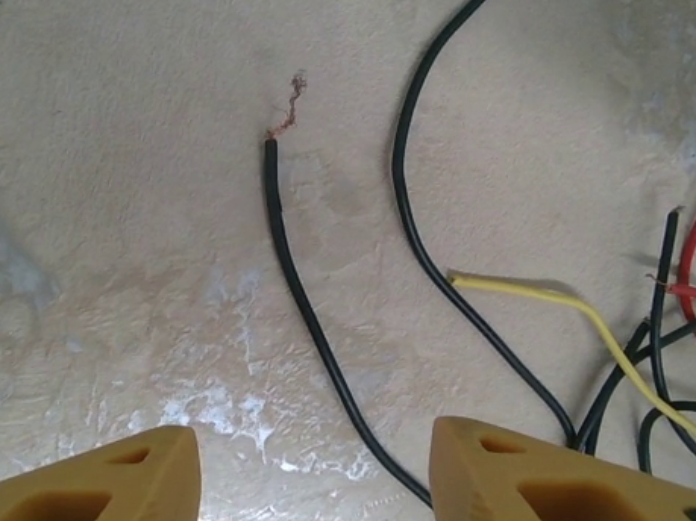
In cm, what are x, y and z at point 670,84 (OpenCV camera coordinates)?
(11.3, -6.2, 21.2)

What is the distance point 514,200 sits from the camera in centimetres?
18.6

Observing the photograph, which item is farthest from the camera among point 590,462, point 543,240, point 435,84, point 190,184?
point 543,240

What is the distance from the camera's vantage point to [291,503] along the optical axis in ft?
0.531

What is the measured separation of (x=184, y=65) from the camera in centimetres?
13.9

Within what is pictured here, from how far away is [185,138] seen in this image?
141 mm

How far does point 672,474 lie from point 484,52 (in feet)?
0.552

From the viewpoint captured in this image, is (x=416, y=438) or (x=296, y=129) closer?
(x=296, y=129)

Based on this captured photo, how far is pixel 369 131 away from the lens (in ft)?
0.533

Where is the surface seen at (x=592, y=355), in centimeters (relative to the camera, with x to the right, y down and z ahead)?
(8.2, 3.2, 20.5)

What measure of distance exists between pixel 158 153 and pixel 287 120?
34mm

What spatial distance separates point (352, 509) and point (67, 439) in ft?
0.264

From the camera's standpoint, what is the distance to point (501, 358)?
0.620ft

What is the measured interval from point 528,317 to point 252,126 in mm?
106

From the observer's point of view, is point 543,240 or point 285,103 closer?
point 285,103

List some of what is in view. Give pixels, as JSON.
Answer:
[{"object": "yellow strand", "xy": [552, 296]}, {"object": "black cable", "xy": [307, 311]}]

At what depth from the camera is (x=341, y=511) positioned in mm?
169

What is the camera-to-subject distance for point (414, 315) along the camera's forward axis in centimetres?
17.4
